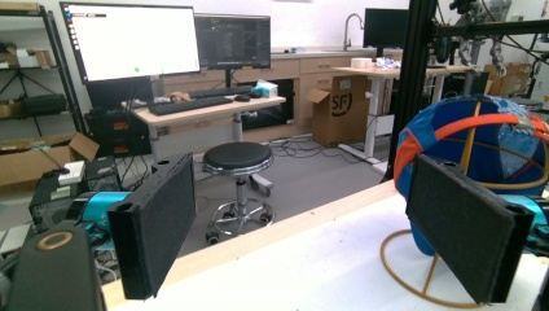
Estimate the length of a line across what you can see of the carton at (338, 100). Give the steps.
True span: about 61.0 cm
Edges: (337, 76), (342, 141)
Apparent span = sqrt((342 - 337)^2 + (141 - 76)^2) = 65 px
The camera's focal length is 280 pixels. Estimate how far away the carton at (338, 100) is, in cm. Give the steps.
Depth = focal length * true span / apparent span = 280 * 61.0 / 65 = 262.8 cm
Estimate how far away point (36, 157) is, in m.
1.899
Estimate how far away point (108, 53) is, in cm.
137.9
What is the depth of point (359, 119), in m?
2.678
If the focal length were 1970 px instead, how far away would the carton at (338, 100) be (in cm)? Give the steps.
Depth = focal length * true span / apparent span = 1970 * 61.0 / 65 = 1848.8 cm
